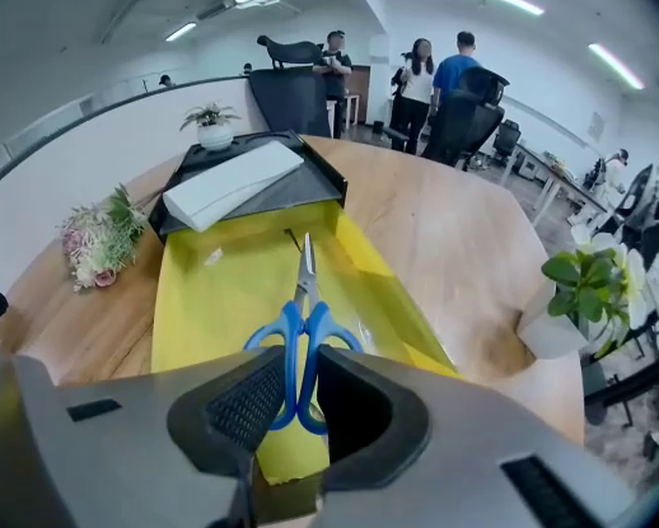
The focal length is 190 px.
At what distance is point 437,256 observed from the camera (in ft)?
0.797

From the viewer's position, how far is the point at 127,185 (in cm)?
32.5

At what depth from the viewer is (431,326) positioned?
0.593ft

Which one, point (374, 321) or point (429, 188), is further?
point (429, 188)

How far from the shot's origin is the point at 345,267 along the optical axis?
21.0cm

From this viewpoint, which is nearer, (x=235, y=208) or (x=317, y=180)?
(x=235, y=208)

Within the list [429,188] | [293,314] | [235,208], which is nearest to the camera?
[293,314]

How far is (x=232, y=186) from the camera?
0.539 ft

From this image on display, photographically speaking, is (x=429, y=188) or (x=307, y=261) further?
(x=429, y=188)

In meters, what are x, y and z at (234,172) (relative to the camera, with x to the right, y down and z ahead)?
(-0.098, -0.096, 0.173)

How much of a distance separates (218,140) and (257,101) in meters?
0.636

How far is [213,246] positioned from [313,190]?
0.137m

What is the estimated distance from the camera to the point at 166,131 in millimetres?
379

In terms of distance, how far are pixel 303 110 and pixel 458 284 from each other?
1.007 m

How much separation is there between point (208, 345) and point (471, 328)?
256 millimetres

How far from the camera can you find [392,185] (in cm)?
35.9

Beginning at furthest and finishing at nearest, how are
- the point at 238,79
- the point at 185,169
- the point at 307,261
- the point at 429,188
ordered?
the point at 238,79, the point at 429,188, the point at 185,169, the point at 307,261

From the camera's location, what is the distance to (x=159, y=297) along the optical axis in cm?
11.8

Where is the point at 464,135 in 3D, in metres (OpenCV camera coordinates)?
(0.758, -0.673, 0.831)

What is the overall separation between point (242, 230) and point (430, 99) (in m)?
2.717

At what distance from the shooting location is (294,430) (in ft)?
0.383

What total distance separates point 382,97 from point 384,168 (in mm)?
4386

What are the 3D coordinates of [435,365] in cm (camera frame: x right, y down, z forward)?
(7.9, 7.4, 12.8)
